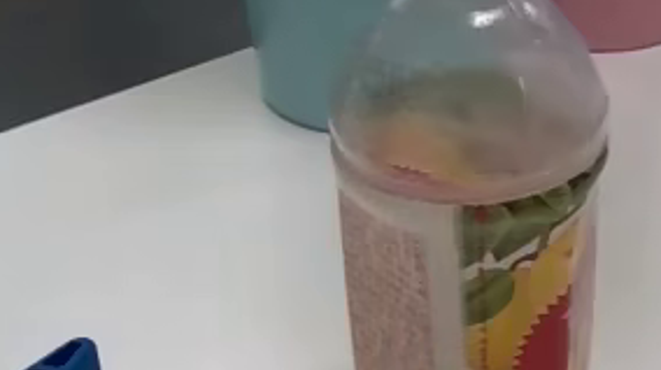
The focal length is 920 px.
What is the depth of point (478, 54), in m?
0.195
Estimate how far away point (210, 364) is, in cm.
35.0
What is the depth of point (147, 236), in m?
0.426
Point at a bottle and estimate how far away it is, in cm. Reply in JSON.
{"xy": [468, 282], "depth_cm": 21.0}
